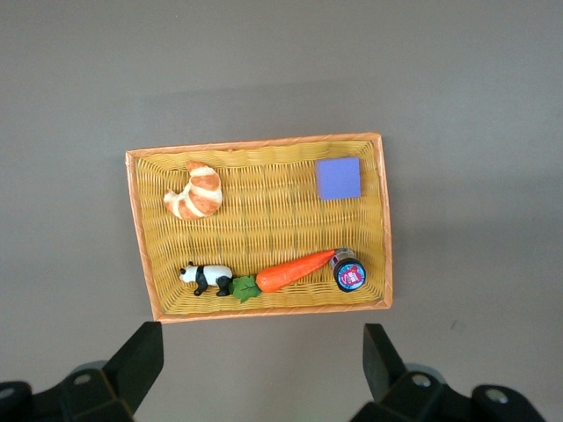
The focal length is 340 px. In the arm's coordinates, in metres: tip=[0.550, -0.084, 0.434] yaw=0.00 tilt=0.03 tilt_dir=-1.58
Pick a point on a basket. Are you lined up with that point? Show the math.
Basket: at (273, 220)
Going straight down, the gripper lands at: (278, 222)
Error right in the picture ≈ -0.010 m
Error up in the picture ≈ 0.003 m
Picture right, in the arm's axes = (cos(yaw), sin(yaw)) = (cos(0.00), sin(0.00)) = (1.000, 0.000)
Picture up, in the arm's axes = (-sin(yaw), cos(yaw)) = (0.000, 1.000)
Move = error right × picture right + error up × picture up = -0.010 × (1.000, 0.000) + 0.003 × (0.000, 1.000) = (-0.010, 0.003) m
Target = tip + move = (0.550, -0.084) + (-0.010, 0.003) = (0.540, -0.081) m
Length of the move = √((-0.010)² + 0.003²) = 0.010 m
Lined up (within 0.02 m)? 0.010 < 0.02, so yes
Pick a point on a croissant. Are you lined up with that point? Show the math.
Croissant: at (200, 198)
Going straight down, the gripper lands at: (278, 222)
Error right in the picture ≈ -0.123 m
Error up in the picture ≈ 0.047 m
Picture right, in the arm's axes = (cos(yaw), sin(yaw)) = (cos(0.00), sin(0.00)) = (1.000, 0.000)
Picture up, in the arm's axes = (-sin(yaw), cos(yaw)) = (0.000, 1.000)
Move = error right × picture right + error up × picture up = -0.123 × (1.000, 0.000) + 0.047 × (0.000, 1.000) = (-0.123, 0.047) m
Target = tip + move = (0.550, -0.084) + (-0.123, 0.047) = (0.427, -0.037) m
Length of the move = √((-0.123)² + 0.047²) = 0.132 m
Lined up (within 0.02 m)? 0.132 ≥ 0.02, so no
